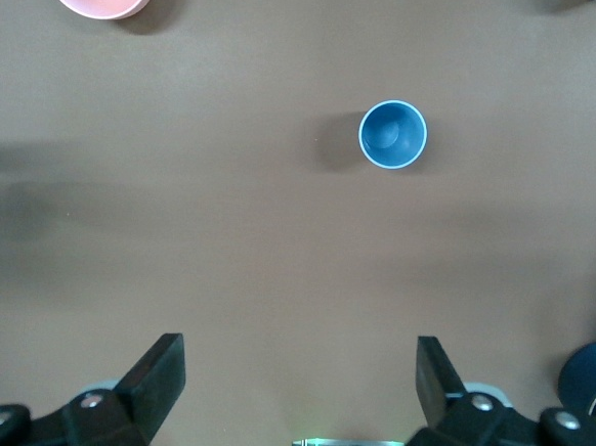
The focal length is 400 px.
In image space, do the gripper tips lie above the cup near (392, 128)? No.
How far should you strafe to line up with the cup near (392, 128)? To line the gripper up with the cup near (392, 128), it needs to move 0.101 m to the right.
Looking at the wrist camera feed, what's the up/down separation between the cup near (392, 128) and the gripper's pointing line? The gripper's vertical error to the cup near (392, 128), expressed in its own frame, is 0.116 m up.
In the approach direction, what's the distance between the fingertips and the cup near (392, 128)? Along where the gripper points, the separation between its tips and the cup near (392, 128) is 0.400 m.
